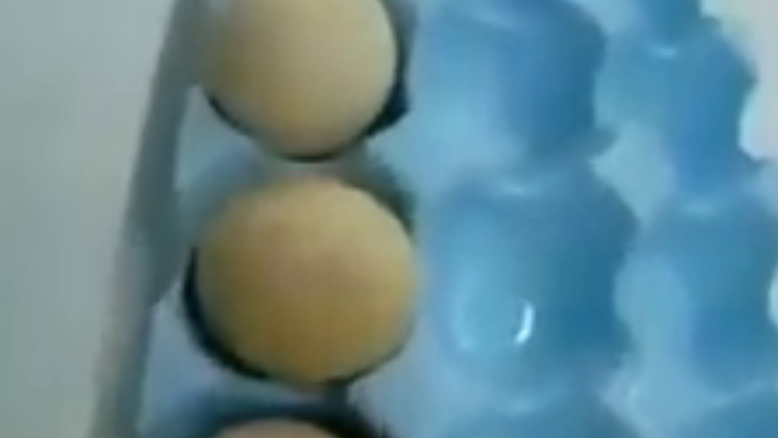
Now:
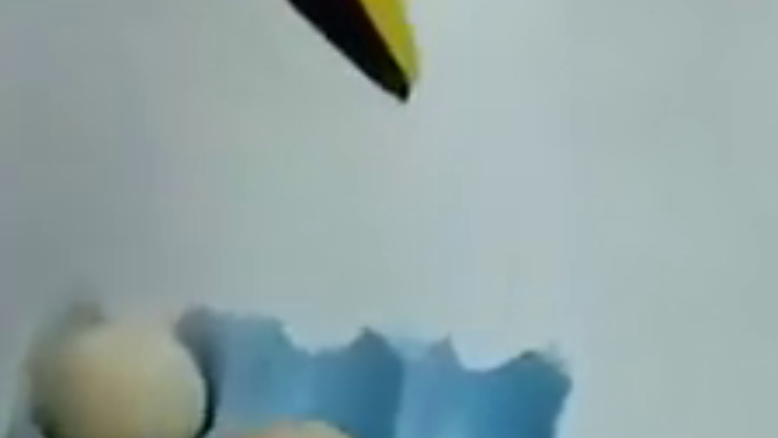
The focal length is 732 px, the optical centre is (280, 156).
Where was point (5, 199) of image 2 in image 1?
out of view
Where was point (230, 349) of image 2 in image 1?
out of view
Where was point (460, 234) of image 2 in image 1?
out of view
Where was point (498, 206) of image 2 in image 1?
out of view
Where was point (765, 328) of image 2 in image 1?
out of view
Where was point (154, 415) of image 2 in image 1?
out of view
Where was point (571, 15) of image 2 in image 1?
out of view
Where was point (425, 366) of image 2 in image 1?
out of view
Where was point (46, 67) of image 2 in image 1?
out of view
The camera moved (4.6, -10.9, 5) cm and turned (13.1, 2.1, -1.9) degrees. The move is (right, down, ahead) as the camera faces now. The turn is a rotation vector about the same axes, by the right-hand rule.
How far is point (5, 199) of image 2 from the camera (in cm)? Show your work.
Match in image 1: out of view, so can't triangulate
Estimated depth ≈ 25.3 cm
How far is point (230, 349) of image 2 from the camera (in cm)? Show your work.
Match in image 1: out of view, so can't triangulate
Estimated depth ≈ 18.7 cm
